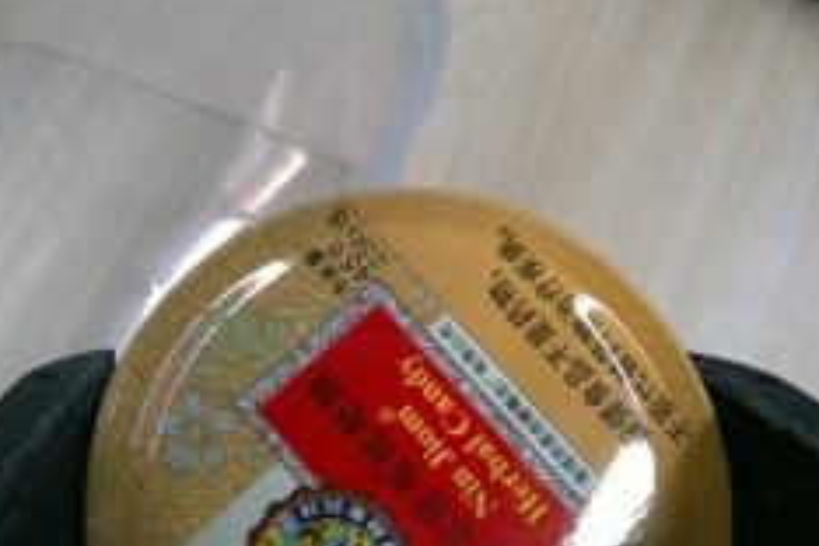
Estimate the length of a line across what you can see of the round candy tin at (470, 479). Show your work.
Real size ≈ 6.8 cm
Edges: (89, 479), (726, 479)
Size in pixels = 726 - 89 = 637 px
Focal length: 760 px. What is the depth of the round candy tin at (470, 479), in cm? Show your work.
Distance = focal length · real size / size in pixels = 760 · 6.8 / 637 = 8.1 cm
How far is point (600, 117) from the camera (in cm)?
27.5
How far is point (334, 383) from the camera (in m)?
0.080
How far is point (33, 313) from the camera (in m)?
0.257
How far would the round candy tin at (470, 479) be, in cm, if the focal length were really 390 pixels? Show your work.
Distance = focal length · real size / size in pixels = 390 · 6.8 / 637 = 4.2 cm
